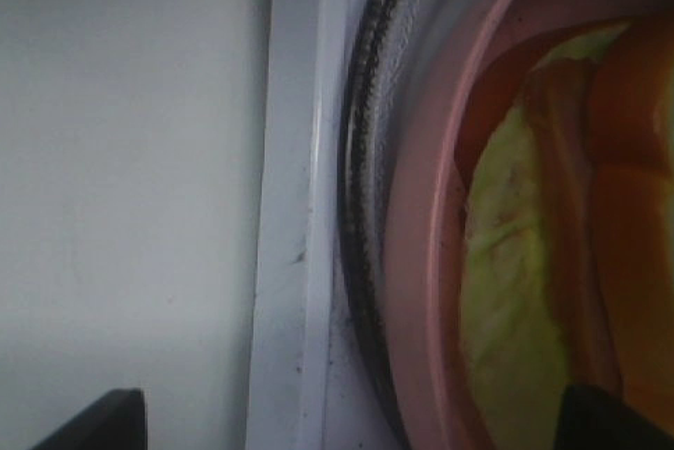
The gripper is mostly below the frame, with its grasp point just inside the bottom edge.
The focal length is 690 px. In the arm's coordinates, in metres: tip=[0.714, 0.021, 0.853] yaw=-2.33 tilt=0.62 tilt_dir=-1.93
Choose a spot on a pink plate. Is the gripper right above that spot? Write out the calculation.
Pink plate: at (415, 300)
Spot straight below the gripper: (153, 324)
Offset right in the image ≈ 0.030 m
Offset up in the image ≈ 0.018 m
Image right, in the arm's axes = (cos(yaw), sin(yaw)) = (cos(-2.33), sin(-2.33)) = (-0.688, -0.725)
Image up, in the arm's axes = (-sin(yaw), cos(yaw)) = (0.725, -0.688)
Move = offset right × image right + offset up × image up = 0.030 × (-0.688, -0.725) + 0.018 × (0.725, -0.688) = (-0.008, -0.034) m
New position = tip + move = (0.714, 0.021) + (-0.008, -0.034) = (0.706, -0.013) m
Distance to move = √((-0.008)² + (-0.034)²) = 0.035 m
Lined up (within 0.02 m)? 0.035 ≥ 0.02, so no
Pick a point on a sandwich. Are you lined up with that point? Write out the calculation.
Sandwich: at (603, 270)
Spot straight below the gripper: (153, 324)
Offset right in the image ≈ 0.091 m
Offset up in the image ≈ 0.020 m
Image right, in the arm's axes = (cos(yaw), sin(yaw)) = (cos(-2.33), sin(-2.33)) = (-0.688, -0.725)
Image up, in the arm's axes = (-sin(yaw), cos(yaw)) = (0.725, -0.688)
Move = offset right × image right + offset up × image up = 0.091 × (-0.688, -0.725) + 0.020 × (0.725, -0.688) = (-0.048, -0.080) m
New position = tip + move = (0.714, 0.021) + (-0.048, -0.080) = (0.666, -0.059) m
Distance to move = √((-0.048)² + (-0.080)²) = 0.093 m
Lined up (within 0.02 m)? 0.093 ≥ 0.02, so no
